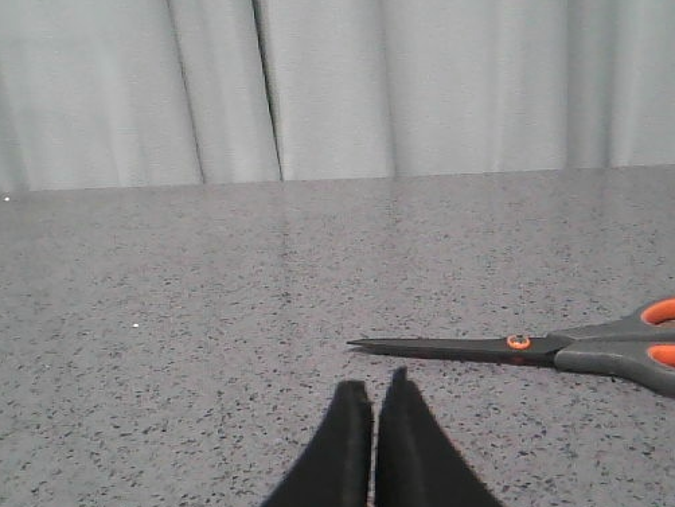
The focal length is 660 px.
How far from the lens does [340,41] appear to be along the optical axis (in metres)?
0.564

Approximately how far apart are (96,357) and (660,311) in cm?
28.3

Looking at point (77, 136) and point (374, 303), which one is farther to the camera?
point (77, 136)

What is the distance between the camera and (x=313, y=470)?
0.275ft

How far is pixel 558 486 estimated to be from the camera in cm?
23.1

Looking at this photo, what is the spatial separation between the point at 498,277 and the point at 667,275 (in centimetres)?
9.8

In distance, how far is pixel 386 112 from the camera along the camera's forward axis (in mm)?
597

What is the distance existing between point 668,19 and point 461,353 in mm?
403

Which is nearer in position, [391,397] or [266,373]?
[391,397]

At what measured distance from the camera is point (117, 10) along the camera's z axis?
567mm

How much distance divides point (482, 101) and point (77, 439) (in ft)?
1.450

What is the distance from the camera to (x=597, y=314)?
34.5 centimetres

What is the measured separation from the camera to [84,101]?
60.2 centimetres

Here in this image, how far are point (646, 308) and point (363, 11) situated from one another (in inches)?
13.94

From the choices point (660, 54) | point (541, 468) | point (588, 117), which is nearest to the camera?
point (541, 468)

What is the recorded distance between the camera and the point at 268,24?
0.564 metres

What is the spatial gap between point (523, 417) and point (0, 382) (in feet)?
0.780

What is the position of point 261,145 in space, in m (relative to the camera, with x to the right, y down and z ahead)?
(-0.068, -0.097, 0.602)

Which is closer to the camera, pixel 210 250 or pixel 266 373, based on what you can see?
pixel 266 373

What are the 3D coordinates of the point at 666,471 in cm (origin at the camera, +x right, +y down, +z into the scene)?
(11.7, 7.8, 23.4)

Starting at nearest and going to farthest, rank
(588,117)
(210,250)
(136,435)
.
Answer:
(136,435)
(210,250)
(588,117)

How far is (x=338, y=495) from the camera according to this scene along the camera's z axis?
7.8 cm

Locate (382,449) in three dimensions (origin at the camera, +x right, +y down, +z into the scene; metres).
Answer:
(0.007, 0.029, 0.099)
